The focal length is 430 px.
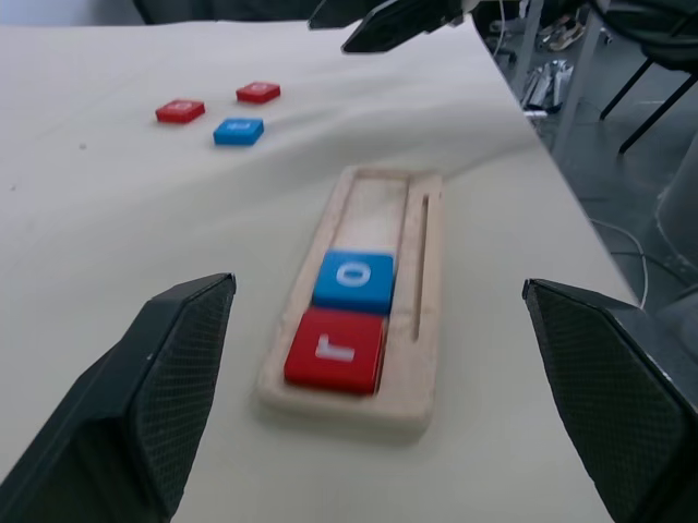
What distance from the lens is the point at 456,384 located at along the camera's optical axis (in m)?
0.152

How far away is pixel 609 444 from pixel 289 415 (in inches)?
3.89

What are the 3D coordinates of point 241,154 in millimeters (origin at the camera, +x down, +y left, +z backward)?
(-77, 74, -299)

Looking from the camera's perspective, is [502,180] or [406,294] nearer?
[406,294]

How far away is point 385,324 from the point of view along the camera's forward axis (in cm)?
16.1

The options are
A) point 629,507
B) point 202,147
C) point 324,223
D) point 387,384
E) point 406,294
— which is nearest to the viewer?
point 629,507

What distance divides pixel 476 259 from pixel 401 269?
43mm

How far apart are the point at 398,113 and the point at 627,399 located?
0.311m

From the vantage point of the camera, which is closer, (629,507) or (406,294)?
(629,507)

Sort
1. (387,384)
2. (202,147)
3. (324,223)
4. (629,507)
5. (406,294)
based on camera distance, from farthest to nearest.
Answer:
(202,147) > (324,223) > (406,294) > (387,384) > (629,507)

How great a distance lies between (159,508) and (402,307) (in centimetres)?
11.5

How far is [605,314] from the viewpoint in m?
0.072

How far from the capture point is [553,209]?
0.774ft

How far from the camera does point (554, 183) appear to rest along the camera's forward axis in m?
0.257

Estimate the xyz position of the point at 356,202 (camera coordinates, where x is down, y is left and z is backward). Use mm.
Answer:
(-34, -4, -236)

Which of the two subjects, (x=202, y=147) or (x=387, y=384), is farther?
(x=202, y=147)

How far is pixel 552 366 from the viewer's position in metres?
0.091

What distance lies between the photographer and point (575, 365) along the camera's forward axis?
8.1 cm

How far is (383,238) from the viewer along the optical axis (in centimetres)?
20.7

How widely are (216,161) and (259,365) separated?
0.585ft

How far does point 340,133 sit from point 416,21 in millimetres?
90

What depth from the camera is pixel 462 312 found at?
0.178 metres

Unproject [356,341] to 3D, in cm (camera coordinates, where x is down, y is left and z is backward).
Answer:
(2.7, -0.3, -14.9)
